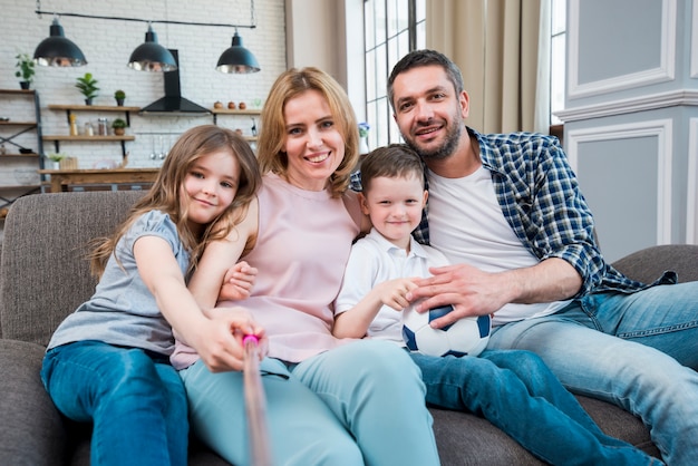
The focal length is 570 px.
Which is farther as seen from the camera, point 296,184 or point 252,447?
point 296,184

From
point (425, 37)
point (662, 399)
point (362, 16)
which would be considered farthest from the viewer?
point (362, 16)

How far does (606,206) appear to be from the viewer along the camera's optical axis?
255 cm

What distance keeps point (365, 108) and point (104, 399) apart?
6.15 m

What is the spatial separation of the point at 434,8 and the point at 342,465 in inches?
169

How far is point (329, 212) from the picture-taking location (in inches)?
54.3

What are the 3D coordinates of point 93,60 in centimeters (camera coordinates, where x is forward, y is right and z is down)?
(674, -303, -204)

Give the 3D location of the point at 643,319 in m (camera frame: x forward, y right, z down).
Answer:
(1.36, 0.71, 0.21)

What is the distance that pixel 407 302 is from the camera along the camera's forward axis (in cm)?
112

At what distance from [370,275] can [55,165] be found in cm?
629

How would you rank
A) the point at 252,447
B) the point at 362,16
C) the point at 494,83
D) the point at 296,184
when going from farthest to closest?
the point at 362,16
the point at 494,83
the point at 296,184
the point at 252,447

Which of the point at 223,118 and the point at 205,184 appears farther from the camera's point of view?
the point at 223,118

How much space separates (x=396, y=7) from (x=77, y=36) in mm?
3757

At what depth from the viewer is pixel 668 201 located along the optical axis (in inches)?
88.6

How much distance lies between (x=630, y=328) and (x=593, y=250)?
21cm

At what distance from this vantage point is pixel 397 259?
1377mm

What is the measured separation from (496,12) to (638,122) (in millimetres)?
1708

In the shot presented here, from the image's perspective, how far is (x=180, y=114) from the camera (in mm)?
7148

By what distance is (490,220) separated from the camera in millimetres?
1520

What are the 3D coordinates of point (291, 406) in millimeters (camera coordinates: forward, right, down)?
(914, -92, 279)

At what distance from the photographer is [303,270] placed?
127 centimetres

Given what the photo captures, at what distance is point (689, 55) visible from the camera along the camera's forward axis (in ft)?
6.98

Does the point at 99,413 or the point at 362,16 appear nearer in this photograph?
the point at 99,413
